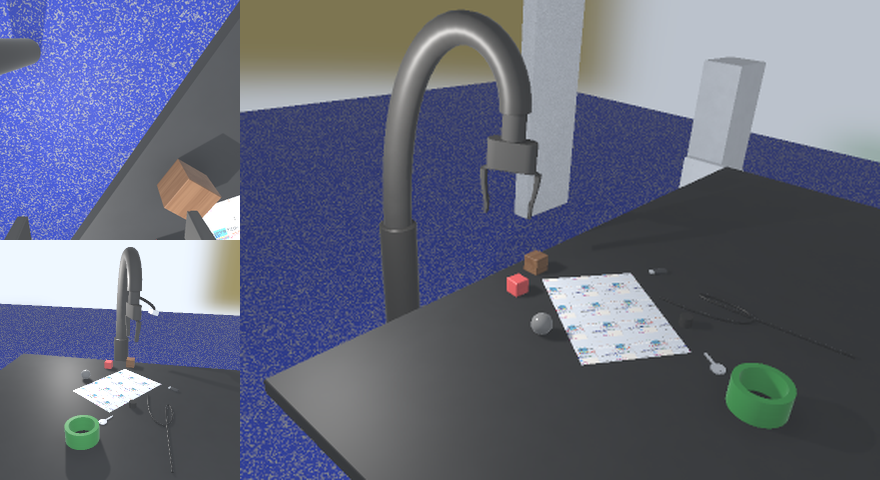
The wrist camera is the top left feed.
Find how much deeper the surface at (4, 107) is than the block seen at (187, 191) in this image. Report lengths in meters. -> 0.664
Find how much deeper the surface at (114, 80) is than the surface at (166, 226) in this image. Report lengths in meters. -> 0.588
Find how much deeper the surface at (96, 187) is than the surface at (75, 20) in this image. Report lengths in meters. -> 0.218
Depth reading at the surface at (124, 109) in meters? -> 0.904
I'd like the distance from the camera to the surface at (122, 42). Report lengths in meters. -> 0.824
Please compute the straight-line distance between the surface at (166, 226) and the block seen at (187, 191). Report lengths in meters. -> 0.085
